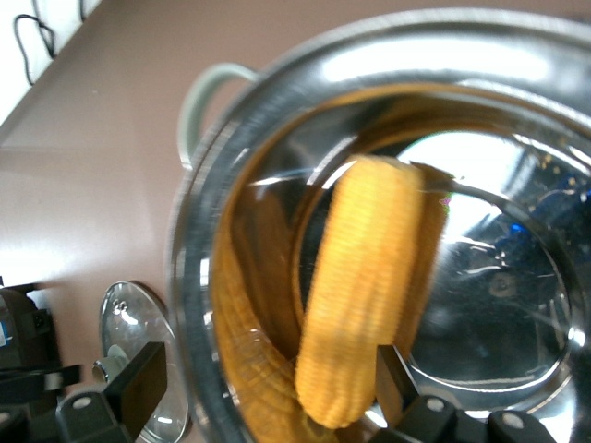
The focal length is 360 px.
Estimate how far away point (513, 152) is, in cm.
19.3
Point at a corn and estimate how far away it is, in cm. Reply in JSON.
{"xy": [367, 246], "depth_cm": 18.3}
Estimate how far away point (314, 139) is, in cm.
20.7
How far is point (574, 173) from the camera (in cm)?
17.6
